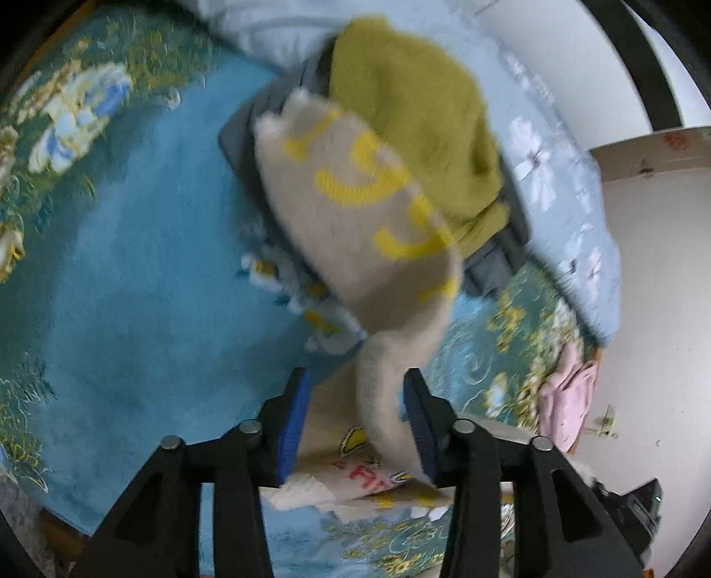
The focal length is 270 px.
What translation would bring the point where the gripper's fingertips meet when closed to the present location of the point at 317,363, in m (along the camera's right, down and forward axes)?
(-0.040, 0.031, 0.160)

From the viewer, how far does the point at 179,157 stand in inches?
9.09

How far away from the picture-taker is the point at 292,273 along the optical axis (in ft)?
0.920

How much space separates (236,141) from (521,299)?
19.56 inches

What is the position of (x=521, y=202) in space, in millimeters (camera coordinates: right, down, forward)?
(289, -173, 380)

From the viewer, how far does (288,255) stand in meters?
0.279

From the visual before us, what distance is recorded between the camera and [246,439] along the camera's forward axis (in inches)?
2.82

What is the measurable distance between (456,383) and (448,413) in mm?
309

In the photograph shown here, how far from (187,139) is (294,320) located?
25.3cm

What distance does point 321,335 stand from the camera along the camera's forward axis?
0.293 m

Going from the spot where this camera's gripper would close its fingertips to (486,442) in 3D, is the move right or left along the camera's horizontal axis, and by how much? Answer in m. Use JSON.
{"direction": "right", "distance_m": 0.040}

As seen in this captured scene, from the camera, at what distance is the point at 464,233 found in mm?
295

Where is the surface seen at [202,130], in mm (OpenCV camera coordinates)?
(-178, -203, 238)

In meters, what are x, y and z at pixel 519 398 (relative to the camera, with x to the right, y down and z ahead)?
(0.314, 0.181, 0.426)

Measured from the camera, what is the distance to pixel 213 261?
0.252 metres

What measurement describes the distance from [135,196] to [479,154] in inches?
16.44

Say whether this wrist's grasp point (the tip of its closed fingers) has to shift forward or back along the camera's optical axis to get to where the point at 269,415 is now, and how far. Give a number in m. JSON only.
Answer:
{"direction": "back", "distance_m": 0.044}

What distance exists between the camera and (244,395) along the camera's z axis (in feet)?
0.855

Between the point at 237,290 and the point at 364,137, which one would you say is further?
the point at 237,290

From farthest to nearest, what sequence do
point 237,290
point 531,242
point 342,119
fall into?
1. point 531,242
2. point 237,290
3. point 342,119

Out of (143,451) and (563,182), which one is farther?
(563,182)

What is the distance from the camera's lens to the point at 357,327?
1.009ft

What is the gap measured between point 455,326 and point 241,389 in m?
0.285

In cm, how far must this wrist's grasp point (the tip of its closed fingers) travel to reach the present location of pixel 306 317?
16.5

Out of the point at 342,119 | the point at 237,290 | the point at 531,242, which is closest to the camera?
the point at 342,119

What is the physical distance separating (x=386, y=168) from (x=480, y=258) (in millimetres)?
242

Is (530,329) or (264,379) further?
(530,329)
